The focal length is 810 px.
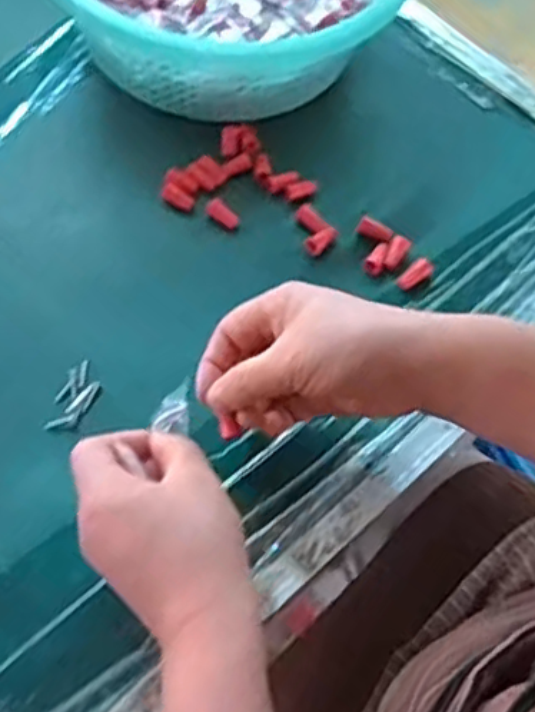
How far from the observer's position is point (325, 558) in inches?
18.20

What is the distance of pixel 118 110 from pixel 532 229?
0.31m

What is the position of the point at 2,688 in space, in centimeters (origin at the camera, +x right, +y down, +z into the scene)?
(-14.1, 17.6, 42.3)

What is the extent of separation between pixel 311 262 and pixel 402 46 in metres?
0.22

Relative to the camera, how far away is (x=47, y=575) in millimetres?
451

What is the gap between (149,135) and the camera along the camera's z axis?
0.59 metres

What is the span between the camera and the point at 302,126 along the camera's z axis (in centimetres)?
64.5

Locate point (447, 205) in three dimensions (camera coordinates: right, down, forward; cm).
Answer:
(13.7, -11.6, 63.2)

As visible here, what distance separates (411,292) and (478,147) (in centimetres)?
14.7

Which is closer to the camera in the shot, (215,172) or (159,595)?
(159,595)

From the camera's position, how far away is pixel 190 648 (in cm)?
34.1

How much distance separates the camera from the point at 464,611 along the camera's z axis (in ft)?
1.60

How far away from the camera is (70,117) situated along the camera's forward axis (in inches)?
23.41

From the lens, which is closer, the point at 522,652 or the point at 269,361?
the point at 522,652

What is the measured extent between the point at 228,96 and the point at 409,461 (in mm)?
279

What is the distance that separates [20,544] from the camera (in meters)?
0.46

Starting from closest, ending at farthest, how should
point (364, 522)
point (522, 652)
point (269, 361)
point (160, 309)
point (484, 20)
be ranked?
point (522, 652)
point (269, 361)
point (364, 522)
point (160, 309)
point (484, 20)

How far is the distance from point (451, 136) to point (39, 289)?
328 mm

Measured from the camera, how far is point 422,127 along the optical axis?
0.63m

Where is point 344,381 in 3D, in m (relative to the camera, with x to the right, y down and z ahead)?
(0.038, 0.013, 0.408)

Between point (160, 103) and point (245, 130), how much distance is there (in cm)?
6.3

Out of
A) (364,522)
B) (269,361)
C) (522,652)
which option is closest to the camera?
(522,652)
